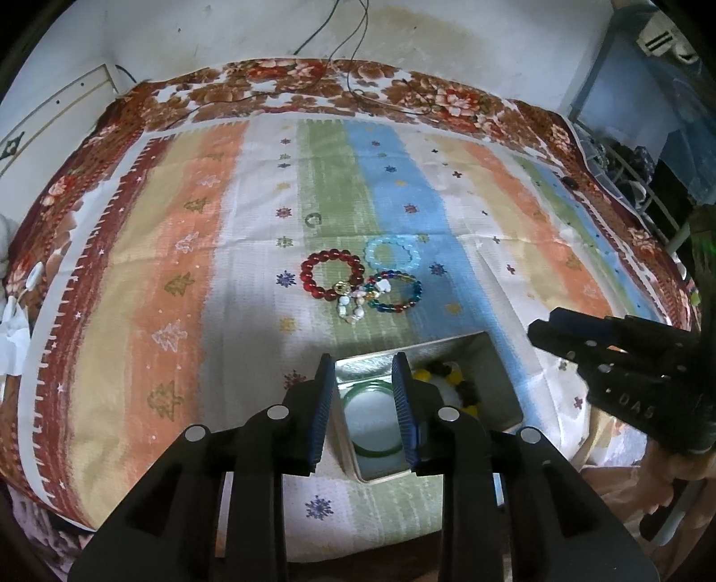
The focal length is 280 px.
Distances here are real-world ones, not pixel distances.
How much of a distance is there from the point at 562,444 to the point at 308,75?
44.45 inches

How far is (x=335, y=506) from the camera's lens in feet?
0.60

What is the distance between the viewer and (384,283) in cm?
32.5

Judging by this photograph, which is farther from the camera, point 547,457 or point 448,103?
point 448,103

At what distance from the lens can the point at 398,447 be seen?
0.732 ft

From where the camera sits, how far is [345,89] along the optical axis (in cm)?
70.0

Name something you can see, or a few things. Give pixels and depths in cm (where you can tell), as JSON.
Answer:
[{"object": "white charm bracelet", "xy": [353, 306]}, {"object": "red bead bracelet", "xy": [330, 275]}, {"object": "small ring", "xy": [313, 219]}, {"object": "striped cloth", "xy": [179, 268], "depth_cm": 28.2}, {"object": "metal tray", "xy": [501, 371], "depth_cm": 21.2}, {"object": "pale blue bracelet", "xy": [391, 253]}]

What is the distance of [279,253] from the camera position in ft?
1.06

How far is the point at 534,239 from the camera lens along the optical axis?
1.477 ft

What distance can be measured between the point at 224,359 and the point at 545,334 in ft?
0.87

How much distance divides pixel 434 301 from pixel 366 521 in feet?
0.83

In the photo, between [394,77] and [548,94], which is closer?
[394,77]

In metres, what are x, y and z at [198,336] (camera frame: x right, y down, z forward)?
(-0.166, 0.041, 0.241)

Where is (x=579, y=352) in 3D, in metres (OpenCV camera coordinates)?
(0.120, 0.031, 0.115)

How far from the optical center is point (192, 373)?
21.8 cm

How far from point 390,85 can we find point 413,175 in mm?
568

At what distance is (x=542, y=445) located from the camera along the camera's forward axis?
6.0cm

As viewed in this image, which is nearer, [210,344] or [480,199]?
[210,344]
